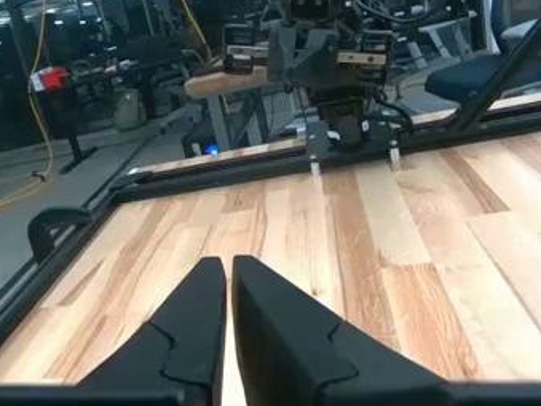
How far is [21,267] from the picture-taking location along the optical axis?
2881 millimetres

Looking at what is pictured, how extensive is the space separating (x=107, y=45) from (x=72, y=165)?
1135 millimetres

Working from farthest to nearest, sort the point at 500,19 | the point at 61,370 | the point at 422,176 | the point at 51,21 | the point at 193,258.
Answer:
the point at 51,21 → the point at 500,19 → the point at 422,176 → the point at 193,258 → the point at 61,370

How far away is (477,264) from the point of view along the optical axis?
0.465 meters

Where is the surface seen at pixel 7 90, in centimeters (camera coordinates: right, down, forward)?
(-245.6, -105.2, 447.2)

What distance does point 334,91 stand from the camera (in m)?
0.718

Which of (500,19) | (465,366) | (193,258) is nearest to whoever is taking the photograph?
(465,366)

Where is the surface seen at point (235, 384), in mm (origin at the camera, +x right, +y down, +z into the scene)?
(-26, 129, 373)

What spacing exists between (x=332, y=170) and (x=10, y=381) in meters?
0.495

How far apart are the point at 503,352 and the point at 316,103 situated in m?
0.439

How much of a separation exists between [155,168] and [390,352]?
33.55 inches

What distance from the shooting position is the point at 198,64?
3489 mm

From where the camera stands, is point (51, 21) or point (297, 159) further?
point (51, 21)

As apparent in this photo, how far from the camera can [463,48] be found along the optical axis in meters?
2.770

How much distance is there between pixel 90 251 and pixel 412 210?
388mm

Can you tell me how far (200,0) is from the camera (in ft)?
12.738

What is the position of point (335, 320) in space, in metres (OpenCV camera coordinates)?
(0.009, 0.017, 0.079)

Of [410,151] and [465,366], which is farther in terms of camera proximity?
[410,151]

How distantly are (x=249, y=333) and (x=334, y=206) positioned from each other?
0.544 metres

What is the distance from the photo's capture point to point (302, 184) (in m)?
0.720

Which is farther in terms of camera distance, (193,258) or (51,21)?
(51,21)

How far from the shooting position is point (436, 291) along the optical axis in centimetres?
43.8

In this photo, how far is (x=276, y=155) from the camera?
2.682ft
